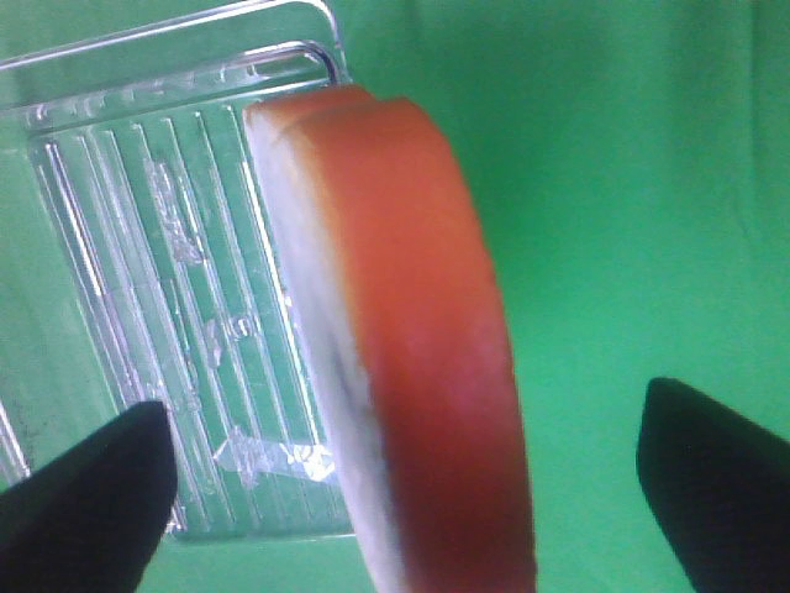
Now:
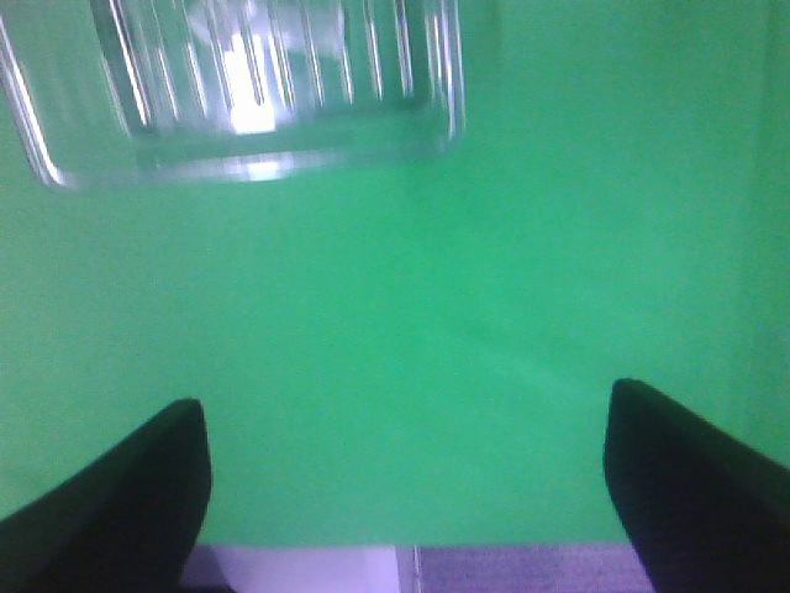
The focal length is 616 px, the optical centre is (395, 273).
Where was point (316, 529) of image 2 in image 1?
out of view
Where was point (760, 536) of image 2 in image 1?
on the gripper
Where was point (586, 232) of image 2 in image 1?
out of view
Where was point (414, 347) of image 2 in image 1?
out of view
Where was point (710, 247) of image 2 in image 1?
out of view
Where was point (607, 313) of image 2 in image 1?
out of view
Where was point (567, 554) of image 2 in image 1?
out of view
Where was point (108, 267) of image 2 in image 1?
out of view
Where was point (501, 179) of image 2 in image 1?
out of view
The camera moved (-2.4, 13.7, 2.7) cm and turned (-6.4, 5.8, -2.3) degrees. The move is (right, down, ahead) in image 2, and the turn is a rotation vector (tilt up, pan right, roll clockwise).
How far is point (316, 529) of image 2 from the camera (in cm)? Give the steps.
In image 1: out of view, so can't triangulate
Depth ≈ 31.7 cm
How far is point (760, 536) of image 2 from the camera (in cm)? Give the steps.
In image 1: it moves with the camera, so can't triangulate
Depth ≈ 7.4 cm
